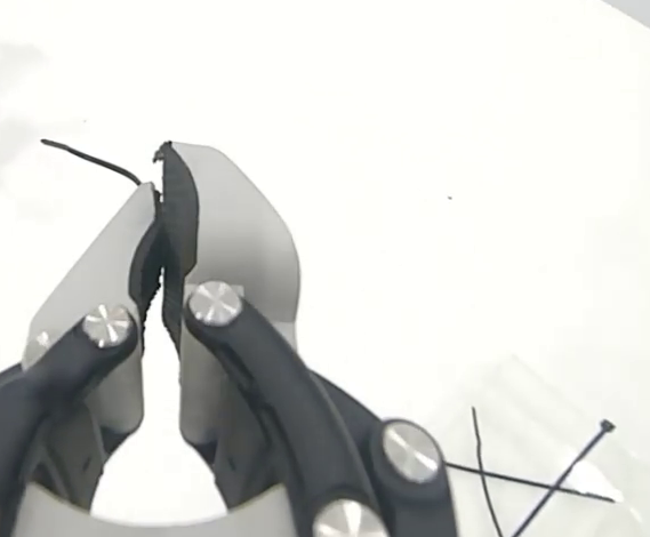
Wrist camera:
Find the depth of the point at (402, 69). (in cm) No need to be exact. Digits only. 41
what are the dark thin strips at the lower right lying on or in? they're on or in a clear plastic bag or sheet.
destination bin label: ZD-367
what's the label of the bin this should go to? it should go to the bin labelled ZD-367.
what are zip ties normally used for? they're used to bundle or fasten things like cables together.
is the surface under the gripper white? yes, it's white.
